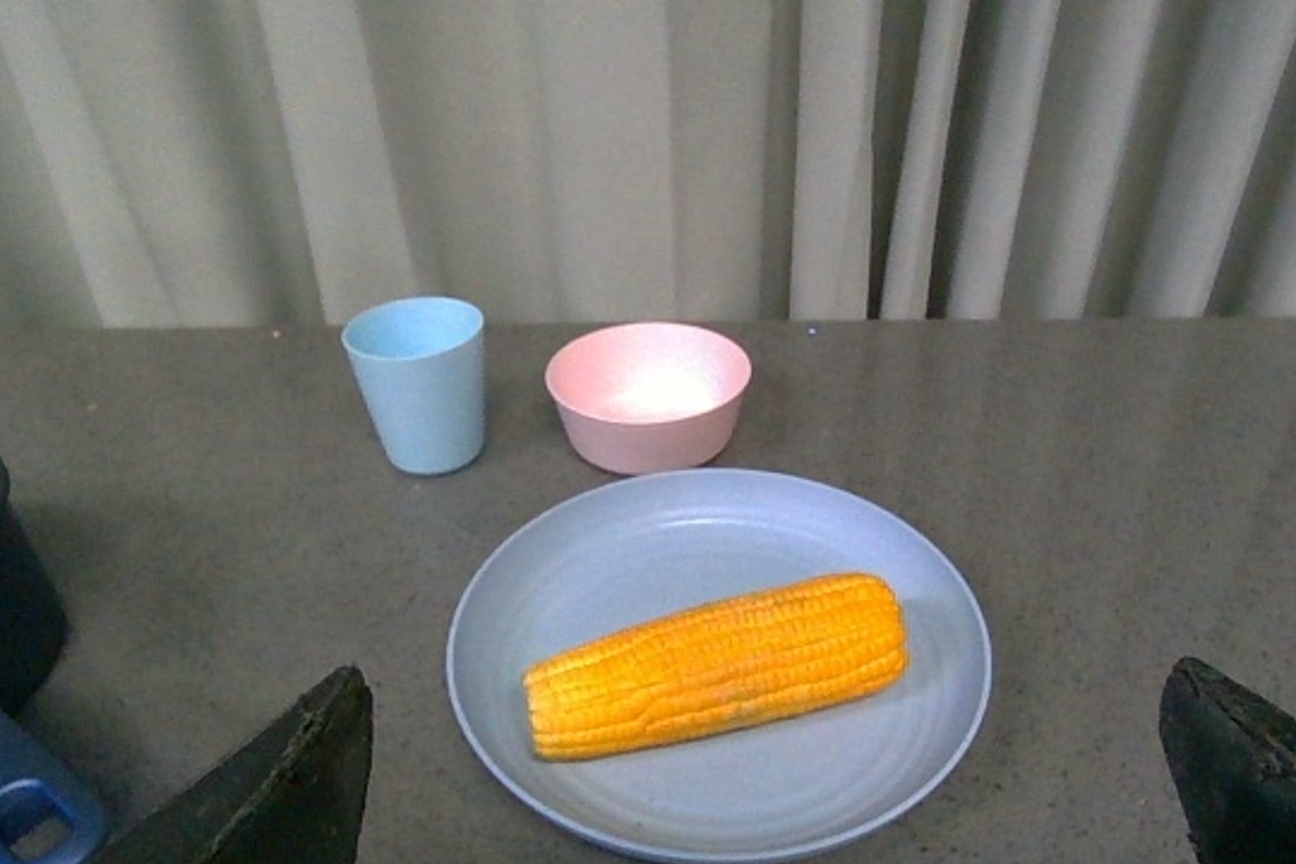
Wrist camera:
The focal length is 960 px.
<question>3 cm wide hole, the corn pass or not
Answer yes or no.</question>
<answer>No.</answer>
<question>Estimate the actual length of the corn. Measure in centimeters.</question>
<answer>15.0 cm.</answer>
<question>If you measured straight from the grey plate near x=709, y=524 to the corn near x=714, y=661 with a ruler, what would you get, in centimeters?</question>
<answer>13.6 cm.</answer>
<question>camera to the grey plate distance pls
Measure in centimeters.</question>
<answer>49.0 cm.</answer>
